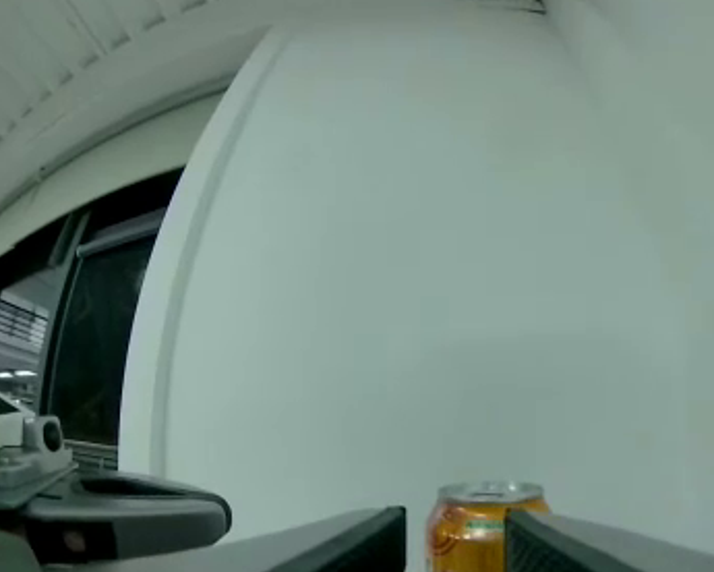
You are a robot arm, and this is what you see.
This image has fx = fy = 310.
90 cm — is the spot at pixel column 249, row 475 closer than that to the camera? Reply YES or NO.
YES.

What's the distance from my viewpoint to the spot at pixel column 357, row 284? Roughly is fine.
Around 52 cm.

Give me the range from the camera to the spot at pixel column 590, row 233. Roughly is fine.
Around 46 cm.

